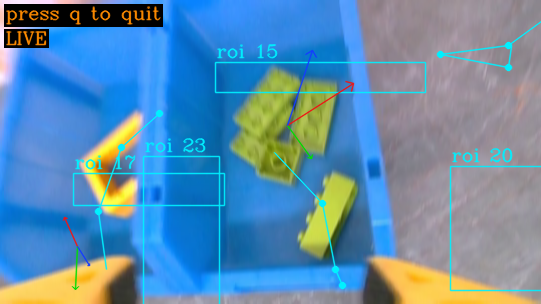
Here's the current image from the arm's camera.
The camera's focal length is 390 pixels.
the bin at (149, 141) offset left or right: Left: 7cm.
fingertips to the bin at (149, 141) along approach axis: 18cm.
